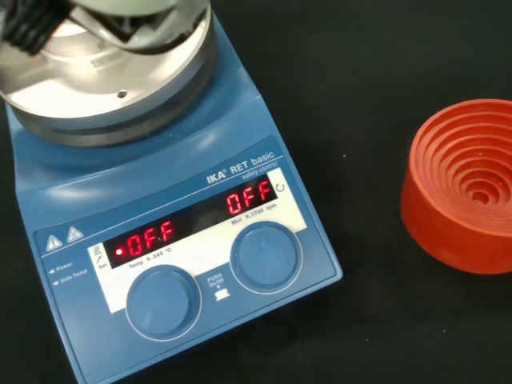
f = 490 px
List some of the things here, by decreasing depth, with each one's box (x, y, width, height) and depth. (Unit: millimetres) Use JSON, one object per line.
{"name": "red round flask holder", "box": [401, 99, 111, 175], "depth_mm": 291}
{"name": "blue hotplate stirrer", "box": [8, 21, 334, 363], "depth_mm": 283}

